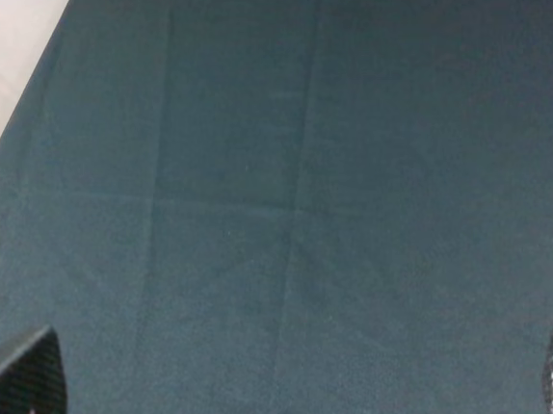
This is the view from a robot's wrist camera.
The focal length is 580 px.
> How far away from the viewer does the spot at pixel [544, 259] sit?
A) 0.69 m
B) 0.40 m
B)
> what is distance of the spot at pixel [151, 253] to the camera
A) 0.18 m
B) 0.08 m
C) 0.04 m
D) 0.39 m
D)
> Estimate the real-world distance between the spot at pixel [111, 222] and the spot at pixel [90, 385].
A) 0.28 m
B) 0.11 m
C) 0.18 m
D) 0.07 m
B)
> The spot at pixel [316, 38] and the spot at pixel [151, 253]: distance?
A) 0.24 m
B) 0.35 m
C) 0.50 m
A)
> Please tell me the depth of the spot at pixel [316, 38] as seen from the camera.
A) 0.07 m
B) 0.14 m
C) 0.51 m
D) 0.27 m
C)
